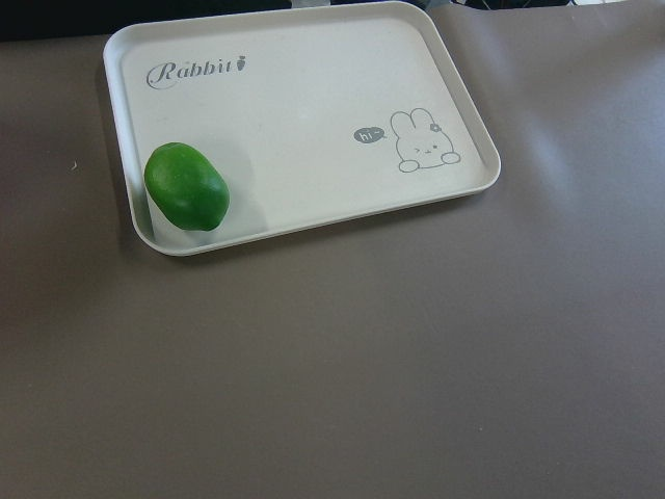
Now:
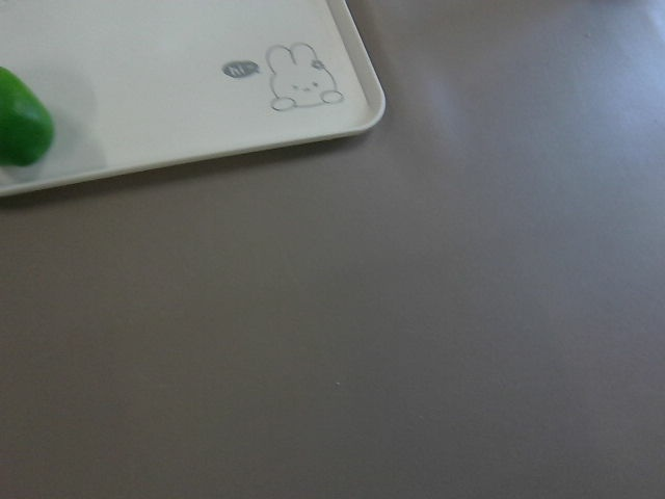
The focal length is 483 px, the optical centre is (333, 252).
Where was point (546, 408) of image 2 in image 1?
out of view
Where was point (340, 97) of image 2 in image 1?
[458, 157]
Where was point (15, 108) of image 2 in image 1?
[204, 182]
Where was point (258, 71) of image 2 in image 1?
[384, 136]
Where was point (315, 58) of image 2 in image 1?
[432, 122]
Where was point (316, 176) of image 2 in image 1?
[442, 231]
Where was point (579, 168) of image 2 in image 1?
out of view
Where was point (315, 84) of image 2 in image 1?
[435, 146]
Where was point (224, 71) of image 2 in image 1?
[356, 137]
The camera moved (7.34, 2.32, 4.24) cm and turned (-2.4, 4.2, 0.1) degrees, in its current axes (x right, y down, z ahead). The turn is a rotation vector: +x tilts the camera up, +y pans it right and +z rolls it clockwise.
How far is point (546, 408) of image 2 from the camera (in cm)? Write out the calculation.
Same point in image 1: out of view, so can't triangulate
Depth ≈ 34.2 cm
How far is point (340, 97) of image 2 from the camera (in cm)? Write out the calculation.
Same point in image 1: (458, 157)
Lens distortion: small
Without the rotation = (458, 157) rotated by (2.4, -4.2, -0.1) degrees = (422, 137)
Parallax in x = 422 - 340 = 82 px
Pixels from centre = 422 - 333 = 89 px
Depth = (focal length × move right - pixels from centre × move ahead) / parallax = (483 × 7.34 - 89 × 4.24) / 82 = (3545.22 - 377.36) / 82 = 3167.86 / 82 = 38.6 cm
